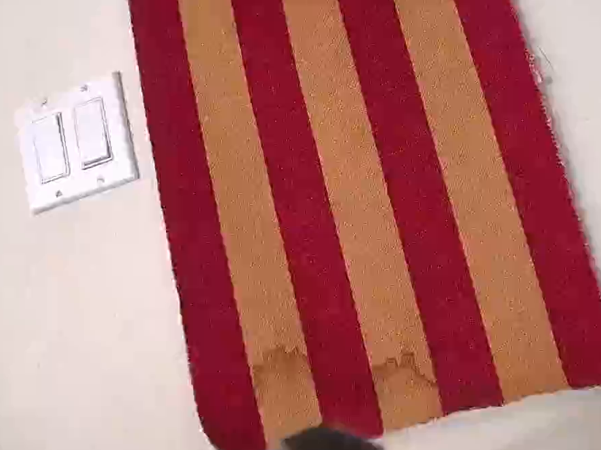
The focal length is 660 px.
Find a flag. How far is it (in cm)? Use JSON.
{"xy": [384, 268], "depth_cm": 55.1}
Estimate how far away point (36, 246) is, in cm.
62.5
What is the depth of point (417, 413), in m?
0.522
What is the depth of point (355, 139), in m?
0.568
